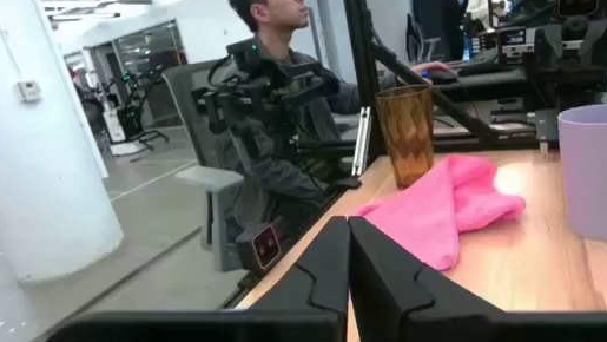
(1) How far is the thick white pillar at <12, 127> away from the surface at <92, 176> in cm?
Solution: 58
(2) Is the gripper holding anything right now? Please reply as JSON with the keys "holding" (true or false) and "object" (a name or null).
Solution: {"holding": false, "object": null}
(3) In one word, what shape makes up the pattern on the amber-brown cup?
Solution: Diamonds
(4) Which one is deeper in the image, the surface at <183, 211> or the surface at <441, 202>?
Solution: surface at <183, 211>
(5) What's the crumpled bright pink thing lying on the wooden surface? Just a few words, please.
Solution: A pink cloth
(6) camera to the thick white pillar at <12, 127> distance pls
Report lengths in cm.
Solution: 227
(7) Say the depth of the surface at <151, 26>. Report lengths in cm.
Solution: 545
